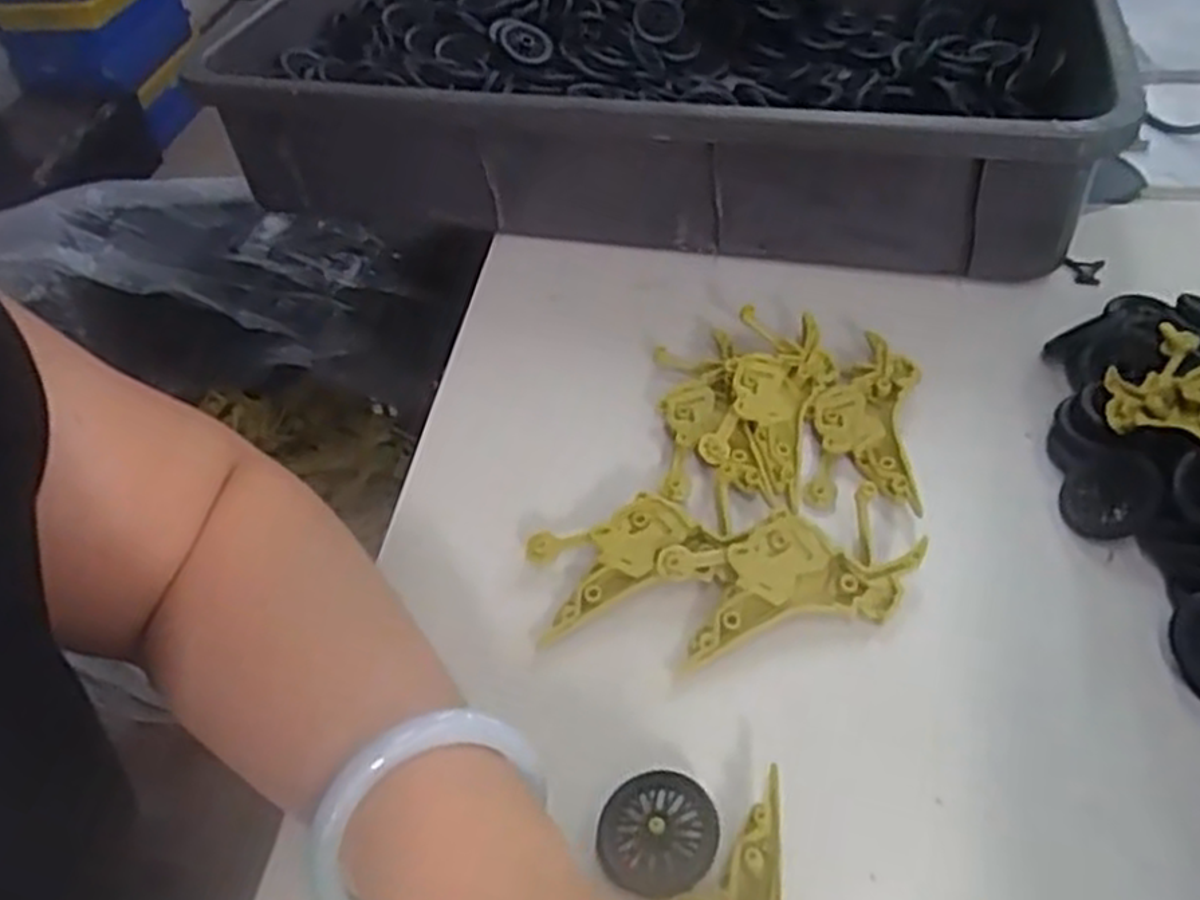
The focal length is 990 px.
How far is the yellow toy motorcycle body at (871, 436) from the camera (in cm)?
43.9
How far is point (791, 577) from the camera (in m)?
0.366
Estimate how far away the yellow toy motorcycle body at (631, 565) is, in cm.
39.5
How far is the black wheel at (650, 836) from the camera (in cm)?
31.2
